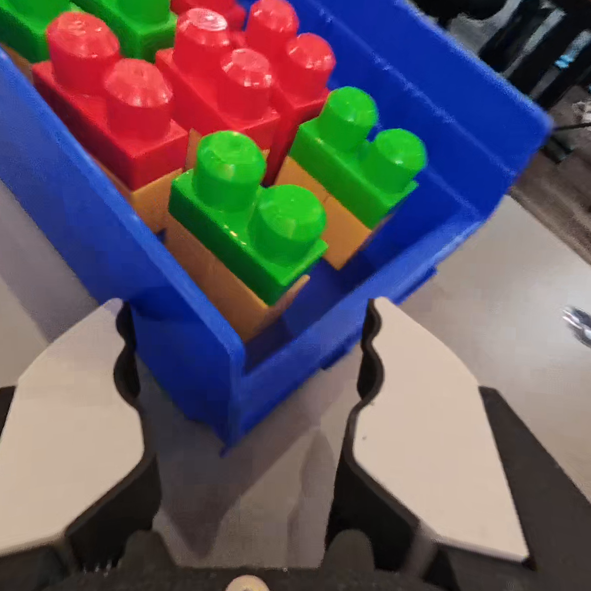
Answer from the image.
Which of point (372,400) or point (541,13) is the shorter distance from the camera? point (372,400)
Is point (507,51) nearer to the point the photo was taken from than point (218,214)? no
Farther one, point (89,396) or point (18,27)? point (18,27)
